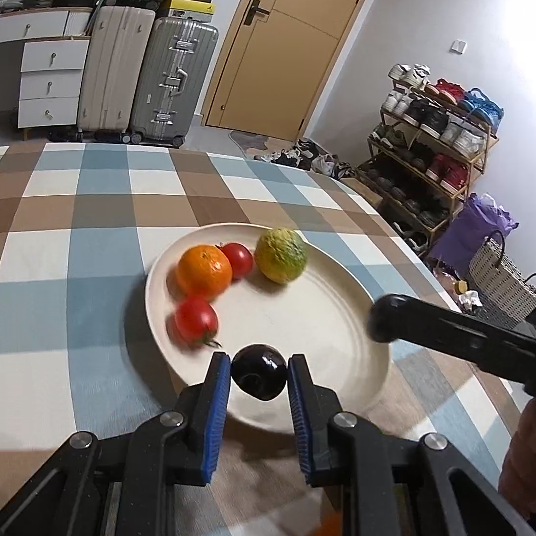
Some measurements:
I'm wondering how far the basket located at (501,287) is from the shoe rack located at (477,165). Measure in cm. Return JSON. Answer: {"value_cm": 78.0}
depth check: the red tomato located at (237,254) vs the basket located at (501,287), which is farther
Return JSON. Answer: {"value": "basket"}
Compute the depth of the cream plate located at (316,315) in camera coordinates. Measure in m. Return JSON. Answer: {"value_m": 0.262}
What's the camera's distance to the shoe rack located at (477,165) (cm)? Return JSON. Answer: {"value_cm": 118.1}
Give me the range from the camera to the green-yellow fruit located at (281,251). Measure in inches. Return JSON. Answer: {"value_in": 9.7}
